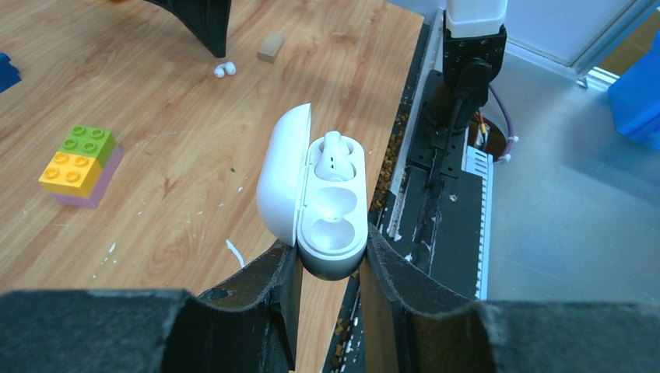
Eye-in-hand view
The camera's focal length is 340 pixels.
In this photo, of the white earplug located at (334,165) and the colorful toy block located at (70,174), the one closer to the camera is the white earplug.
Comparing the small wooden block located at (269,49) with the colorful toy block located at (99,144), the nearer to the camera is the colorful toy block.
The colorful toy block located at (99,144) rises 41mm from the work surface.
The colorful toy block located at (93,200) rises 15mm from the work surface.
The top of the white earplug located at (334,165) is 216mm above the work surface.
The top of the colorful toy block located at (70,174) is 41mm above the work surface.
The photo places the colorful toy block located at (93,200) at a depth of 304mm.
